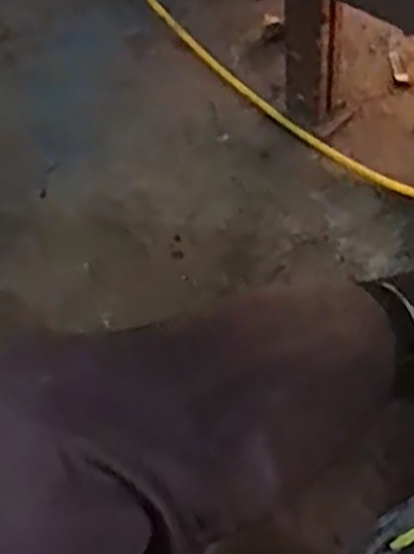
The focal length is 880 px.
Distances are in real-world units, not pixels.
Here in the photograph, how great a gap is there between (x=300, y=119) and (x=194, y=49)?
142 mm

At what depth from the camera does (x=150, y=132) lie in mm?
933

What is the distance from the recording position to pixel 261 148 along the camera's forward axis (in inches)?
36.35

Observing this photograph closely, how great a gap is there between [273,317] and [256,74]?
1.674ft

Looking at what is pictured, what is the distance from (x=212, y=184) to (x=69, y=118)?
0.676ft

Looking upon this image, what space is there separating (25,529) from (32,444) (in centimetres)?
3.9

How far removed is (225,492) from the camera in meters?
0.463

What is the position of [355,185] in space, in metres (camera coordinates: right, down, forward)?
(0.151, -0.094, 0.886)

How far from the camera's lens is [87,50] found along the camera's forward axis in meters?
1.036

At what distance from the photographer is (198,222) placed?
91.3 centimetres

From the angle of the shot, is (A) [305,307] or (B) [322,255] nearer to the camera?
(A) [305,307]

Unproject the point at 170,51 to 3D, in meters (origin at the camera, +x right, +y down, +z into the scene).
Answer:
(-0.040, -0.248, 0.967)

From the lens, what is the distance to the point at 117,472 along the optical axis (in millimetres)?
423

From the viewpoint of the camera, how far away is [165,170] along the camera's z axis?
919 mm

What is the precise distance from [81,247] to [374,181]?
30.6 cm

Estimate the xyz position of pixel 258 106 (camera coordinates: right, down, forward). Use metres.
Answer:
(0.055, -0.183, 0.935)

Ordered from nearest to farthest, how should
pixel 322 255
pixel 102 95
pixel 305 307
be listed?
1. pixel 305 307
2. pixel 322 255
3. pixel 102 95

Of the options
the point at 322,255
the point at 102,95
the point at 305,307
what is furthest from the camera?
the point at 102,95

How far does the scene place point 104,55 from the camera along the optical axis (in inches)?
40.27

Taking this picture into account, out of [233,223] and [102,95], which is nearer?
[233,223]

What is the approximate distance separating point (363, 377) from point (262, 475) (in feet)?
0.451

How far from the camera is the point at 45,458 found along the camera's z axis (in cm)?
41.9
